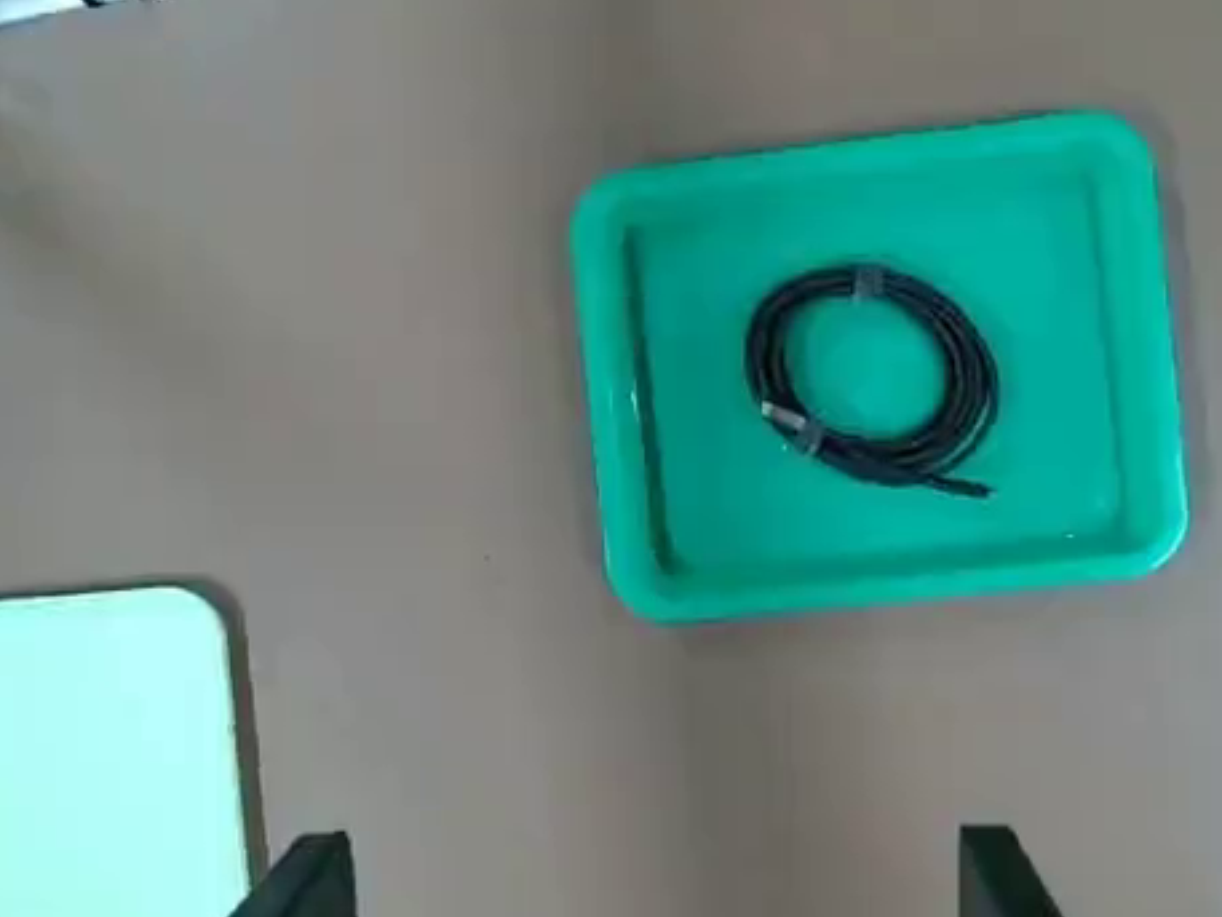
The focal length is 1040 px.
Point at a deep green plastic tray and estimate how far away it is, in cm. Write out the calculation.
Position in the image: (1025, 215)
Opposite edges: (590, 401), (1170, 337)
Span in the image = √((1170 - 590)² + (401 - 337)²) = 584 px
Actual span ≈ 33.3 cm
Depth = focal length · actual span / span in the image = 1040 · 33.3 / 584 = 59.3 cm
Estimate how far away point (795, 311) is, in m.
0.607
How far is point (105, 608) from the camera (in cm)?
66.1
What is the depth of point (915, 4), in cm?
61.4
